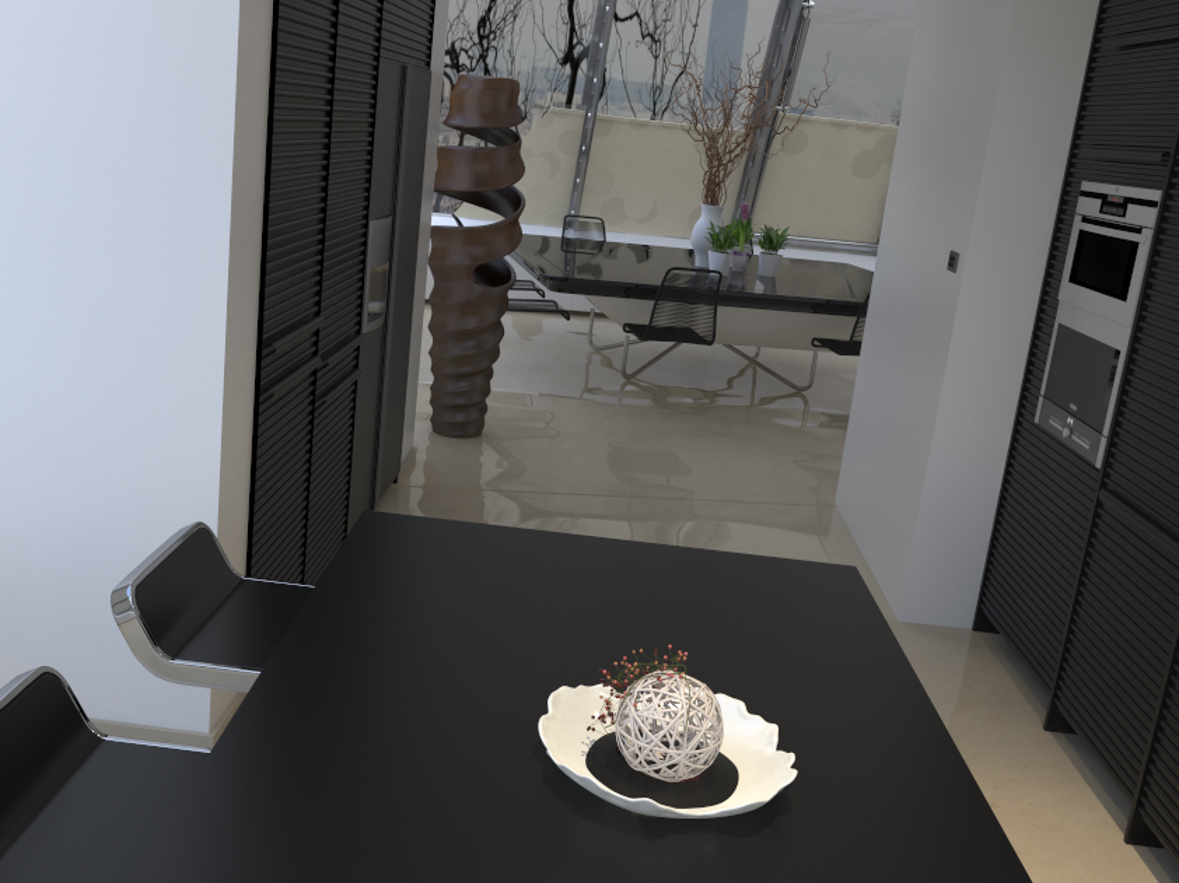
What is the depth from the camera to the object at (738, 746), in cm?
163.7
